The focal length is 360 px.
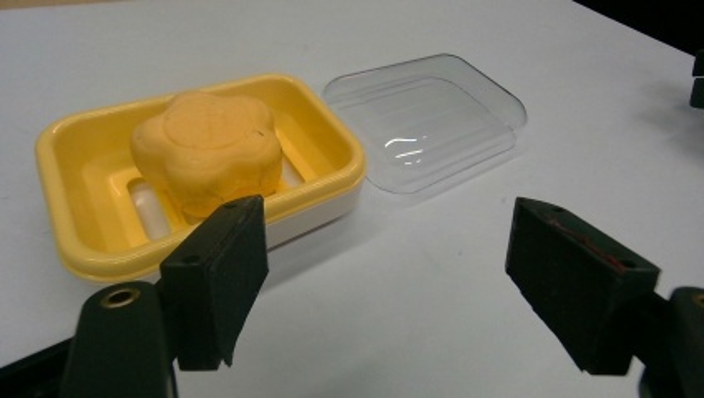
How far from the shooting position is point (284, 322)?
0.504ft

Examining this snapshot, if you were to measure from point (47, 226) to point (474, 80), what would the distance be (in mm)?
308

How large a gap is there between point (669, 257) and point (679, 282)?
0.056ft

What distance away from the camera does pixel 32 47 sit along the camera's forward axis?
9.83 inches

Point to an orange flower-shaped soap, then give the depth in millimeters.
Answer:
(206,150), 149 millimeters

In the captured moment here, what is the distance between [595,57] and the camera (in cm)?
38.1

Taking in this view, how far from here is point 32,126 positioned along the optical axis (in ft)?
0.665

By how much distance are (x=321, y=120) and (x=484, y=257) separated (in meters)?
0.113

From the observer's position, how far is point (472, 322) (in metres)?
0.166

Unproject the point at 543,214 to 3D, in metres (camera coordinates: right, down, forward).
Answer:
(0.045, 0.004, 0.085)

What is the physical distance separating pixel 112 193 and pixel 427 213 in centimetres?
16.1

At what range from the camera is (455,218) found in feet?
0.676

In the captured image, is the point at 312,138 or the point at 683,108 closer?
the point at 312,138

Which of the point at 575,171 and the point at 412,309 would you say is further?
the point at 575,171

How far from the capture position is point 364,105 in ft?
0.861

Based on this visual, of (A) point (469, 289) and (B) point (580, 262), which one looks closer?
(B) point (580, 262)

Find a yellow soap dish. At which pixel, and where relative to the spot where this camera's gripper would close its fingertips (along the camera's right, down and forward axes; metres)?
[67,156], offset (-0.136, -0.026, 0.044)

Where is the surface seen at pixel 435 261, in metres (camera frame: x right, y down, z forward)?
(0.043, 0.032, 0.185)

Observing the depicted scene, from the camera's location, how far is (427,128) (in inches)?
10.09
